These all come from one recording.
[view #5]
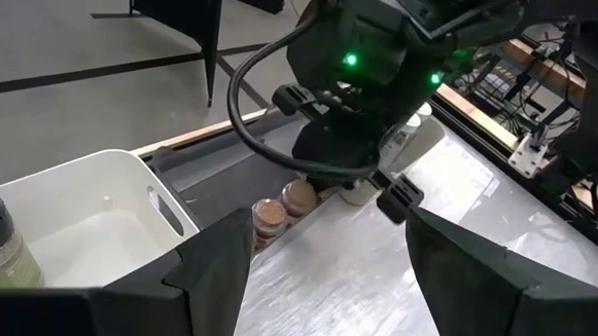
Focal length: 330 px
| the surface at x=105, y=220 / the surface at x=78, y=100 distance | 1484 millimeters. |
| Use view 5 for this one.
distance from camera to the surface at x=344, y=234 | 417 millimeters. |
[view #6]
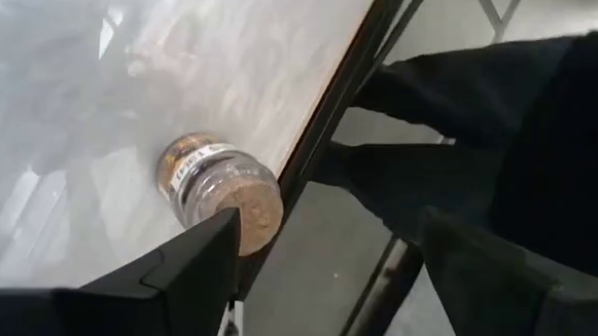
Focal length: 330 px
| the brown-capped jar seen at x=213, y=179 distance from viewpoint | 136 millimeters. |
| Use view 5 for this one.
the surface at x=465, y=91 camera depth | 2467 millimeters. |
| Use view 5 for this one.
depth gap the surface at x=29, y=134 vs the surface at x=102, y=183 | 1019 millimeters. |
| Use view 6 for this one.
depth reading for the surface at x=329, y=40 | 203 millimeters. |
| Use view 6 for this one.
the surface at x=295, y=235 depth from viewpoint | 1186 millimeters. |
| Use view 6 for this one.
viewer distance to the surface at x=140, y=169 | 160 millimeters. |
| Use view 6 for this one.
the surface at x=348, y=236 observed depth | 1361 millimeters. |
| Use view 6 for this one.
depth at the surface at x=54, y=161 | 139 millimeters. |
